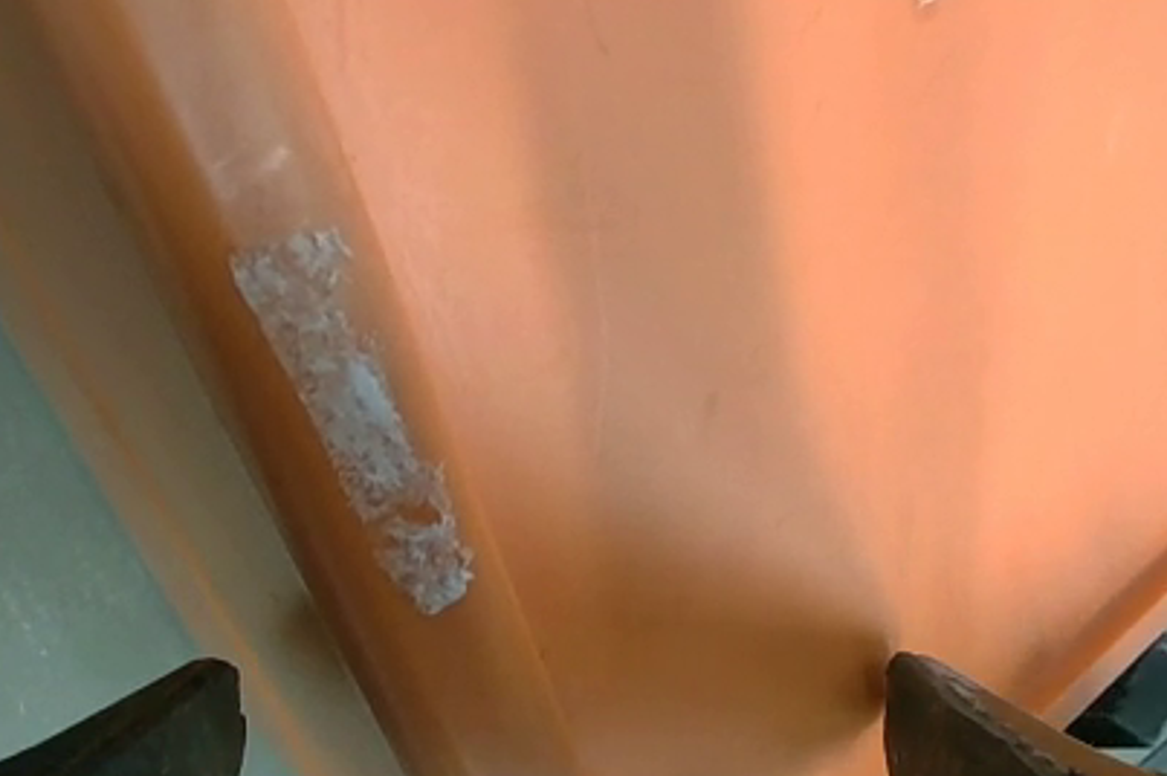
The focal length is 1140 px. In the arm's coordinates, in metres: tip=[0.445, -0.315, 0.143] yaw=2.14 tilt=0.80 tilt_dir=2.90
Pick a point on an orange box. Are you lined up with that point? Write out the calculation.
Orange box: pixel (768, 276)
Going straight down, the gripper lands at: (557, 683)
Error right in the image: about 0.005 m
Error up in the image: about 0.055 m
Image right, in the arm's axes = (cos(yaw), sin(yaw)) = (cos(2.14), sin(2.14)) = (-0.539, 0.842)
Image up, in the arm's axes = (-sin(yaw), cos(yaw)) = (-0.842, -0.539)
Move = error right * image right + error up * image up = 0.005 * (-0.539, 0.842) + 0.055 * (-0.842, -0.539) = (-0.049, -0.025) m
New position = tip + move = (0.445, -0.315) + (-0.049, -0.025) = (0.396, -0.340) m
Distance to move = sqrt((-0.049)^2 + (-0.025)^2) = 0.055 m
Lined up (within 0.02 m)? 0.055 >= 0.02, so no
